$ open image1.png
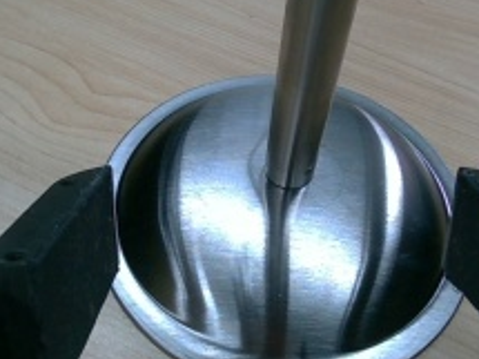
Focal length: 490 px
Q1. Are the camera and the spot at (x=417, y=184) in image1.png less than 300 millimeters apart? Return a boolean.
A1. true

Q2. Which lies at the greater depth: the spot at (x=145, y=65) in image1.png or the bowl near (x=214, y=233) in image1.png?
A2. the spot at (x=145, y=65) in image1.png

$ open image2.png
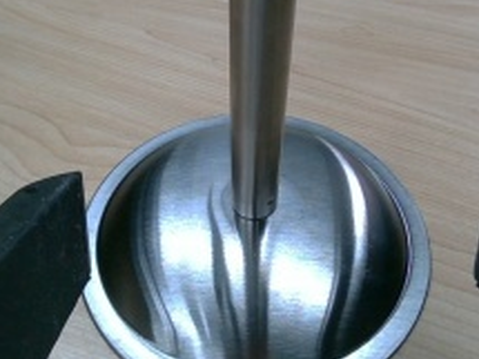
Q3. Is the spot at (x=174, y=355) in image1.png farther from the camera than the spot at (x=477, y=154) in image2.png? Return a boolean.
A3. false

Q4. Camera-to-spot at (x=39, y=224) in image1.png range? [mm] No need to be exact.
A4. about 76 millimeters

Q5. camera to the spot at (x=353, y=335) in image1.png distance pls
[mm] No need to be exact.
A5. about 158 millimeters

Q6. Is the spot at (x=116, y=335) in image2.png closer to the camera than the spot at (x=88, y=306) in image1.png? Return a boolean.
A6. false

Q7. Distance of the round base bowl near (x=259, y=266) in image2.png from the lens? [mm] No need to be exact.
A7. about 189 millimeters

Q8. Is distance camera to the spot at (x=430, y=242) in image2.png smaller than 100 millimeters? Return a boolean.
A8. false

